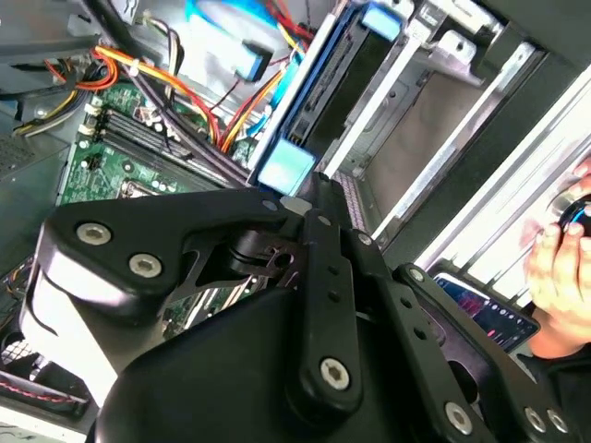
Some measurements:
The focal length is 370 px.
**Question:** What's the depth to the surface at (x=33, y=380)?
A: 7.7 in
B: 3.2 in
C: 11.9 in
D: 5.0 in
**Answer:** C

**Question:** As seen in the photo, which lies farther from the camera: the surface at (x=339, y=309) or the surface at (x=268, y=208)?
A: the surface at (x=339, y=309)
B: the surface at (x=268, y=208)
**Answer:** B

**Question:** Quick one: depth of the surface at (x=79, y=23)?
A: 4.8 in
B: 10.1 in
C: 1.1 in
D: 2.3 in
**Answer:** B

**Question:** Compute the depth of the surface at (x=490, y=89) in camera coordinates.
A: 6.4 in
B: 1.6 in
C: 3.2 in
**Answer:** A

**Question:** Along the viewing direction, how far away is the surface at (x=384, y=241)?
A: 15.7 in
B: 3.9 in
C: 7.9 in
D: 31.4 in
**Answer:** C

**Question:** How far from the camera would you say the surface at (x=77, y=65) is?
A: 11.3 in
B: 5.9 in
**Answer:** A

